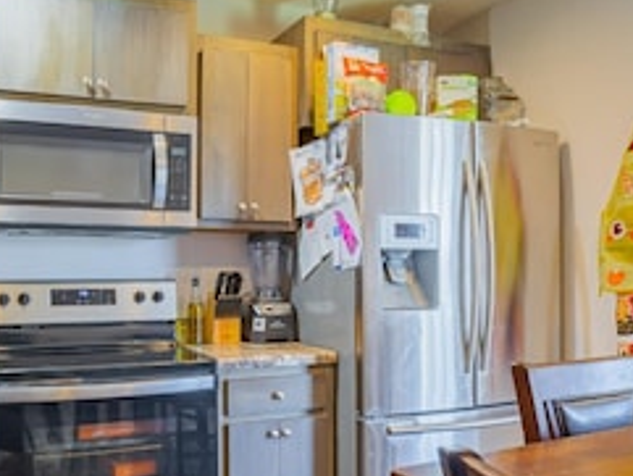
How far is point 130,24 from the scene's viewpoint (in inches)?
102

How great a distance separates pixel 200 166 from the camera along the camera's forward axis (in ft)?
8.92

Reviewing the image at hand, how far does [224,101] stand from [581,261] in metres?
1.55

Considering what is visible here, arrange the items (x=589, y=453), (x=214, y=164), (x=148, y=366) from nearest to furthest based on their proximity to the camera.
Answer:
1. (x=589, y=453)
2. (x=148, y=366)
3. (x=214, y=164)

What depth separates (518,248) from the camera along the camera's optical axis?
2681 mm

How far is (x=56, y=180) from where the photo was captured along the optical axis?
2.44 meters

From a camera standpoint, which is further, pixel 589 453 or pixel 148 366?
pixel 148 366

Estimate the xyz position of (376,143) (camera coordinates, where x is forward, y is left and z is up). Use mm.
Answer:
(2454, -210, 324)

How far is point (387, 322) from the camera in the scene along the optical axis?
243cm

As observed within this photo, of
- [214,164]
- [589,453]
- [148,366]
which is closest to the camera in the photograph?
[589,453]

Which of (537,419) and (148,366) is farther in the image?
(148,366)

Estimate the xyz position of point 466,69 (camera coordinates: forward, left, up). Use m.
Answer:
(3.22, -0.68, 0.76)

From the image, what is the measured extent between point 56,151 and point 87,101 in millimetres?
225

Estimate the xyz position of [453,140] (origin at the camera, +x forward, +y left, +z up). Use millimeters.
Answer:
(2586, -501, 350)

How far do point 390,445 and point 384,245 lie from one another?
27.7 inches

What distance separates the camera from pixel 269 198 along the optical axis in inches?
111

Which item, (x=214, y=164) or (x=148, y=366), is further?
(x=214, y=164)

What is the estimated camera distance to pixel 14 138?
2.40 meters

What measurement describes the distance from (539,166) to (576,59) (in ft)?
1.51

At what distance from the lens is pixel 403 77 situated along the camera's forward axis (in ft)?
9.81

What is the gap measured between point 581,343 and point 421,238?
829 millimetres

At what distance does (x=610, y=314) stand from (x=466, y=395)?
2.08 feet

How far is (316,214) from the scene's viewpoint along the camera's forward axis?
2.66 meters
